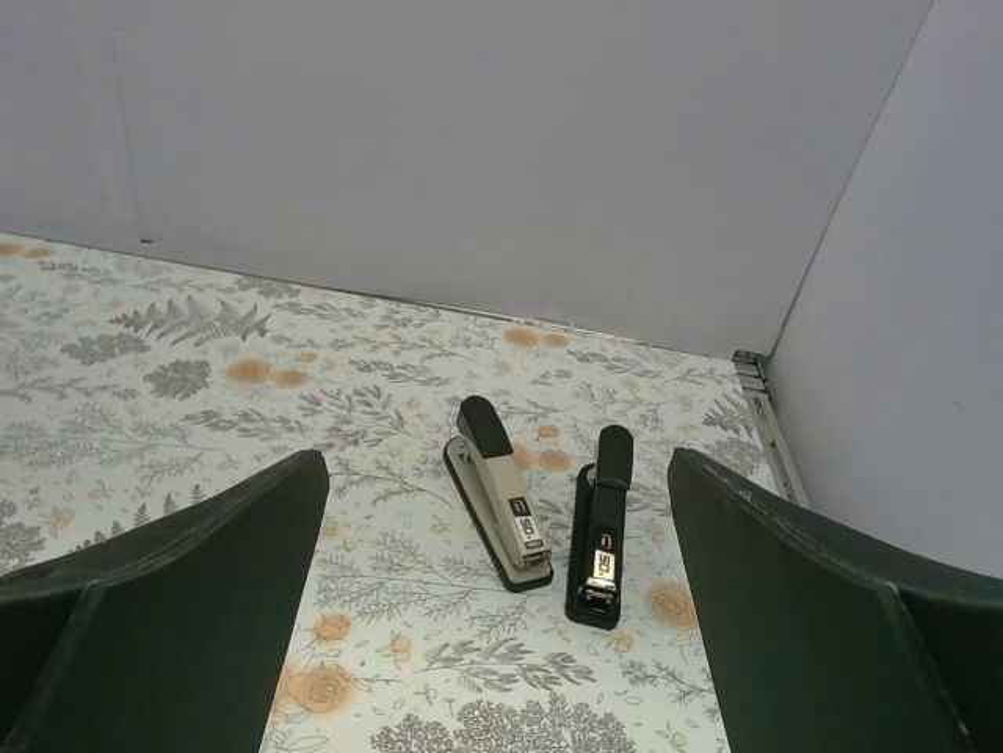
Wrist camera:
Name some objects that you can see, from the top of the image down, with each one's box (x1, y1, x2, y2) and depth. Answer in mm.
black stapler: [444, 395, 553, 591], 464 mm
black stapler: [566, 425, 633, 629], 404 mm

